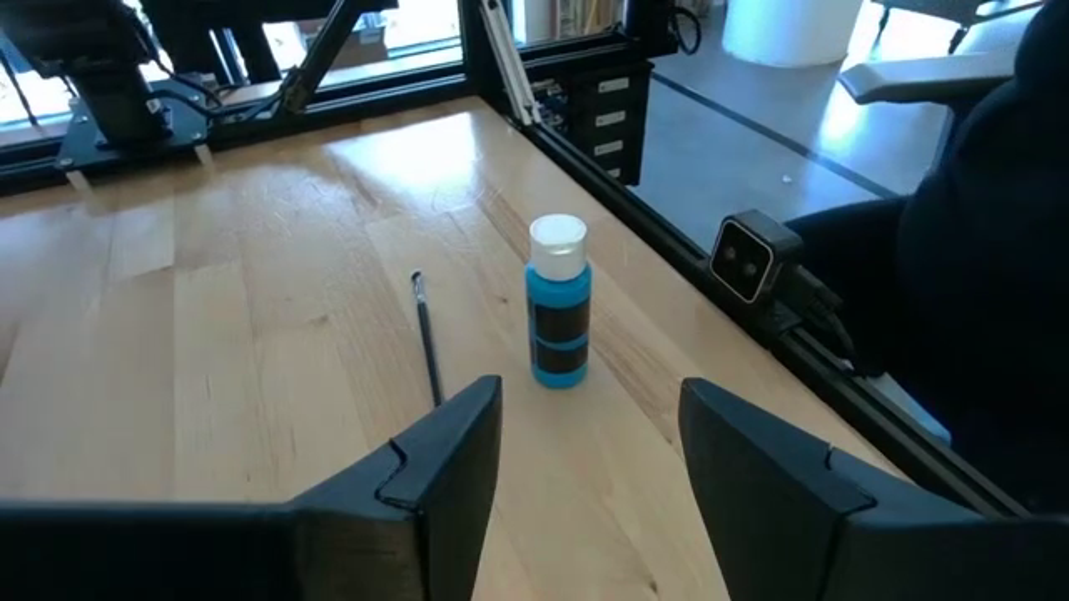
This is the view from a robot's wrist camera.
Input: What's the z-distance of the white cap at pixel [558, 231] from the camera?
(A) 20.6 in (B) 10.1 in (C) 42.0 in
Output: (B) 10.1 in
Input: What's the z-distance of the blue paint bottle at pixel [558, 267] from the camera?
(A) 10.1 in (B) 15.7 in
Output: (A) 10.1 in
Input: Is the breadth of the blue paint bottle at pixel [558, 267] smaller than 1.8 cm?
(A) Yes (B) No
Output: (B) No
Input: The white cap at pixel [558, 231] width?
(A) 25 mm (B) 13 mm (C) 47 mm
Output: (A) 25 mm
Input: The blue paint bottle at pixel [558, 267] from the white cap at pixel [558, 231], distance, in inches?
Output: 0.7 in
